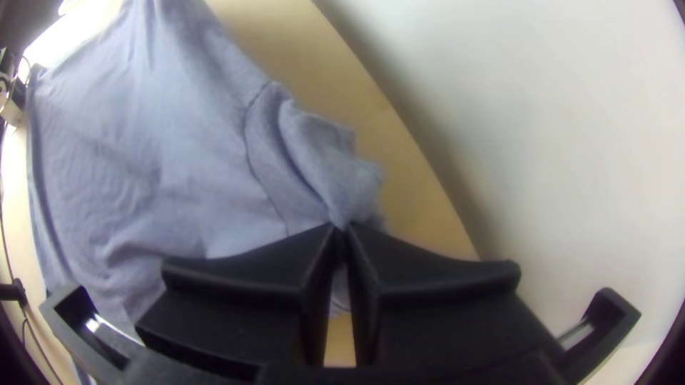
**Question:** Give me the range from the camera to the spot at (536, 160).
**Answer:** 34.6 cm

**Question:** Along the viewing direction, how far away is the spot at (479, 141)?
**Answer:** 44.3 cm

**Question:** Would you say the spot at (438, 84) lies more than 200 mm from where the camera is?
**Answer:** yes

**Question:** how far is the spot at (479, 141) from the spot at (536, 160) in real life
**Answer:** 12.9 cm

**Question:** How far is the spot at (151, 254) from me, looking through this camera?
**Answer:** 20.3 cm

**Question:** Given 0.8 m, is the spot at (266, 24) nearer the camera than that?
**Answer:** yes

